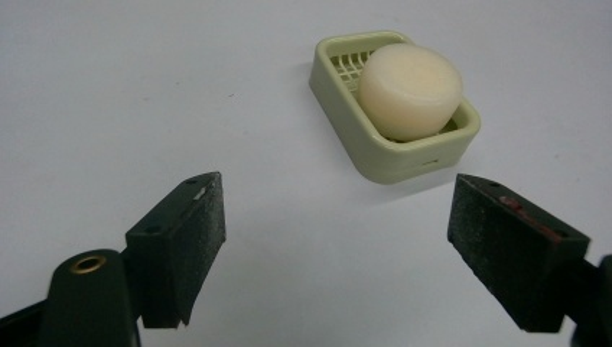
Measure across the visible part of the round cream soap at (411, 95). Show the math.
Real size ≈ 6.4 cm
Edges: (364, 64), (448, 120)
Size in the image = √((448 - 364)² + (120 - 64)²) = 101 px
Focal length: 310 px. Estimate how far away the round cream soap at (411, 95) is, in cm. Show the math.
Depth = focal length × real size / size in the image = 310 × 6.4 / 101 = 19.6 cm
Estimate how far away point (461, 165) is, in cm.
22.6
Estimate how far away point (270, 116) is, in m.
0.235
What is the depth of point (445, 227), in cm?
19.7
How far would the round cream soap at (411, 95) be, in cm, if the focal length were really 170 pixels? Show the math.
Depth = focal length × real size / size in the image = 170 × 6.4 / 101 = 10.8 cm
